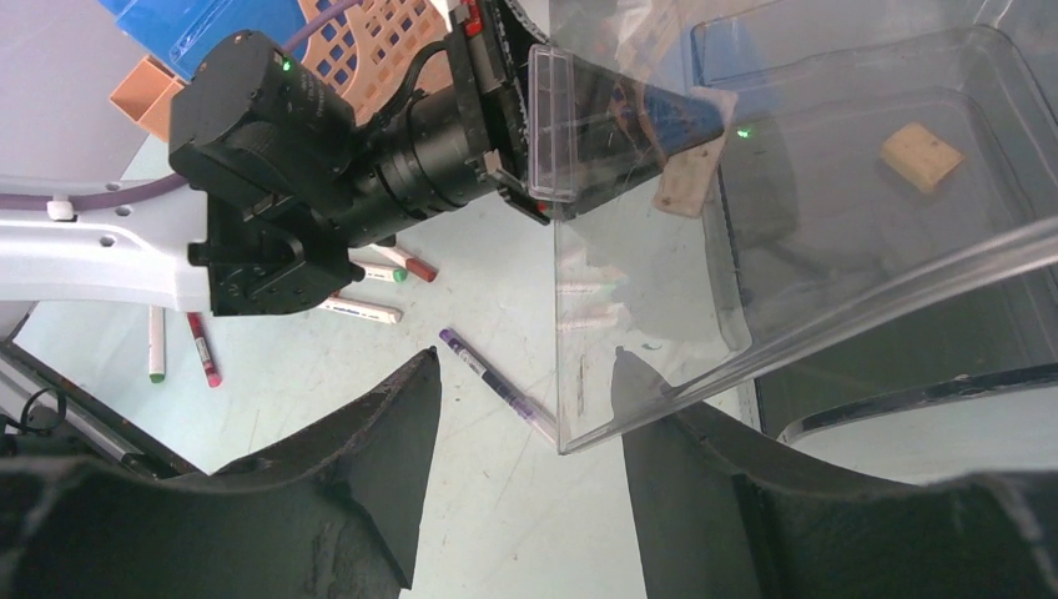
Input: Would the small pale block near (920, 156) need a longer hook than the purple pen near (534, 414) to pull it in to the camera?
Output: No.
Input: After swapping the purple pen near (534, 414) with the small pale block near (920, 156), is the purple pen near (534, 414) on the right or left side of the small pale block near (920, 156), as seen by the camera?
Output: Right.
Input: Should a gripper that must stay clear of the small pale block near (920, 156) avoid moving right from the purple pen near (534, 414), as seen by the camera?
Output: Yes.
